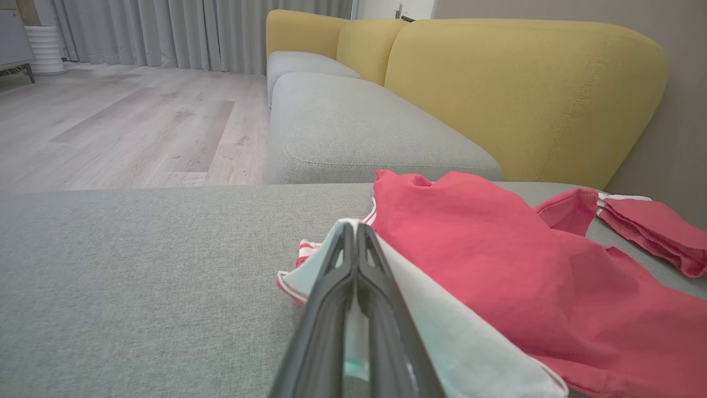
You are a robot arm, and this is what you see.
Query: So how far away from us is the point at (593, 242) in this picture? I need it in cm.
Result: 19.0 cm
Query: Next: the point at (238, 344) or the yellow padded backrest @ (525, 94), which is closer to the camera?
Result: the point at (238, 344)
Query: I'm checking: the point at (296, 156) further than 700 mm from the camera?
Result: no
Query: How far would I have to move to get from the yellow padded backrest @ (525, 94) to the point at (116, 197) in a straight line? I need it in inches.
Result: 33.6 in
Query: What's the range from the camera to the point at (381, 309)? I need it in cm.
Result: 7.0 cm
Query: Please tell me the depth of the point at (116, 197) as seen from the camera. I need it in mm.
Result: 297 mm
